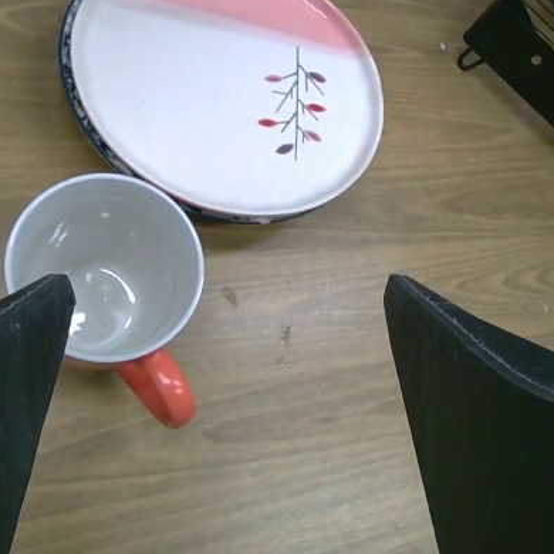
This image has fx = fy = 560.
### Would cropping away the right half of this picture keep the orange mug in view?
yes

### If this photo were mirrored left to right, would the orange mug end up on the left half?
no

